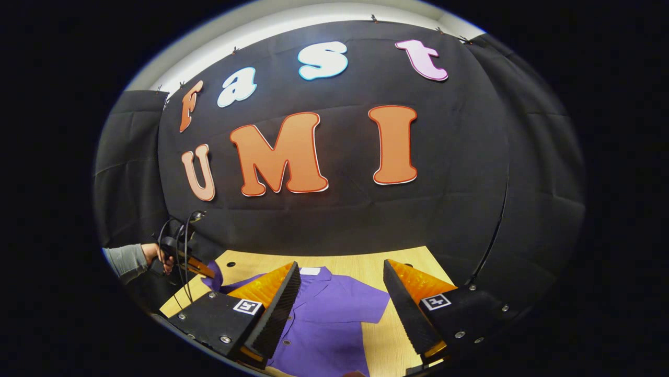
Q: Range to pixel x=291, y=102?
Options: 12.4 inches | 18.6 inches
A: 18.6 inches
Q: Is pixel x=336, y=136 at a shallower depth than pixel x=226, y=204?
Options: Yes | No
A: Yes
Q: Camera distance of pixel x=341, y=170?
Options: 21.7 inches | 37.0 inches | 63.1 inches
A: 21.7 inches
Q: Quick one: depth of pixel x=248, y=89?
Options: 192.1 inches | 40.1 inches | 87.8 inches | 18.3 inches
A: 18.3 inches
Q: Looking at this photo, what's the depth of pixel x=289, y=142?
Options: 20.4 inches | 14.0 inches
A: 20.4 inches
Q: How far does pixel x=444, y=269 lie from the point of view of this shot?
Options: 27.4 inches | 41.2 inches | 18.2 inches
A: 27.4 inches
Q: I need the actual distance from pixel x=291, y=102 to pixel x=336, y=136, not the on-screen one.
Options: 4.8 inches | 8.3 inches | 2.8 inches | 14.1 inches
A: 8.3 inches
